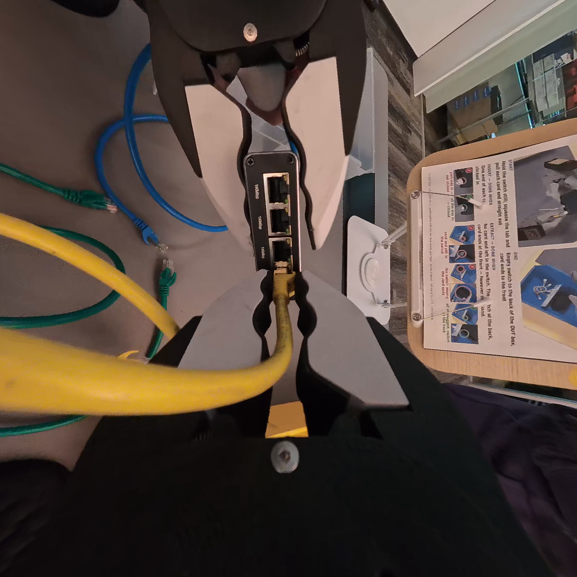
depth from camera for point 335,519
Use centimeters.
About 4.2 centimeters.
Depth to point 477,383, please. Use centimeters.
338.8 centimeters from the camera.
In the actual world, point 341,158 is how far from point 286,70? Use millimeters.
Straight line: 56 millimeters.
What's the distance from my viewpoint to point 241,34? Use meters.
It's about 0.105 meters away.
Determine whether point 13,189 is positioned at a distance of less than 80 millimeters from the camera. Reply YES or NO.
NO.
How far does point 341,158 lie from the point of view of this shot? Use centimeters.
Around 12.7 centimeters.
